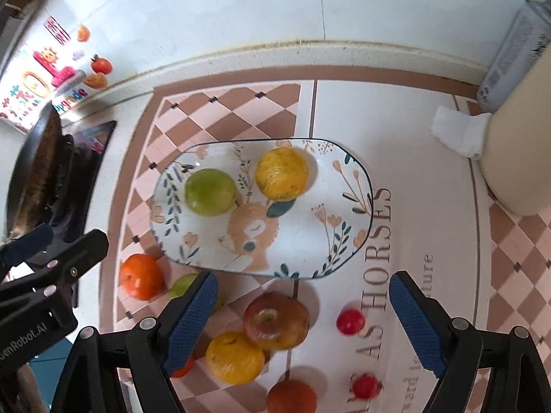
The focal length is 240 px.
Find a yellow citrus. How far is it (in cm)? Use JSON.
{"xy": [282, 174], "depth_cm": 23.2}
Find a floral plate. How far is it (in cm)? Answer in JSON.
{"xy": [344, 216], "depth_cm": 26.3}
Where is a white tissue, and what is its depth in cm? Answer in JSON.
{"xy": [459, 130], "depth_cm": 27.3}
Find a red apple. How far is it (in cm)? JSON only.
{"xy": [276, 320], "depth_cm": 20.0}
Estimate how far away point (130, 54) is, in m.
0.292
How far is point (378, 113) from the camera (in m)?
0.306
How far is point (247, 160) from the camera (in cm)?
29.4
